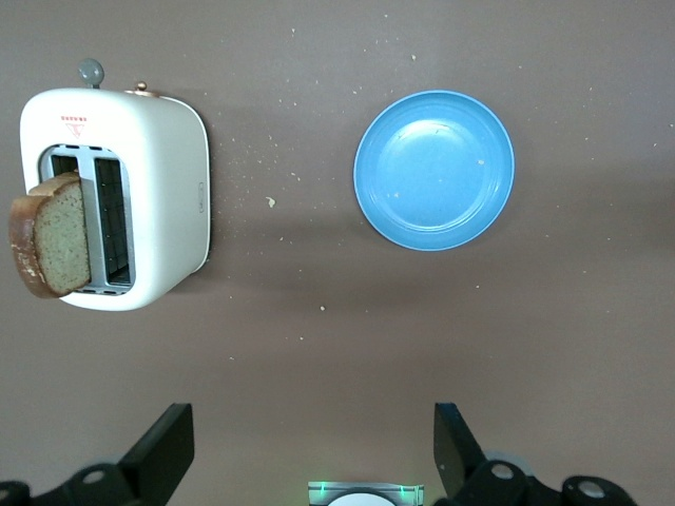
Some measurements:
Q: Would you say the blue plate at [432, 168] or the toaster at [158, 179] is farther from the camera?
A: The blue plate sits farther back.
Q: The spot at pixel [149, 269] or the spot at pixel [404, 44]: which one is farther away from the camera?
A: The spot at pixel [404, 44], I'd say.
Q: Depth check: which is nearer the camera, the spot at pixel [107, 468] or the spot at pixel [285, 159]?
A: Closer: the spot at pixel [107, 468]
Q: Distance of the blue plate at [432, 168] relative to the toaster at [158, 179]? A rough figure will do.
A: 323 mm or so.
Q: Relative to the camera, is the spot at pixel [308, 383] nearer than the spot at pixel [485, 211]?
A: No.
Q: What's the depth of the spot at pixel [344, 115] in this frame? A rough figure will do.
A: That's 516 mm.
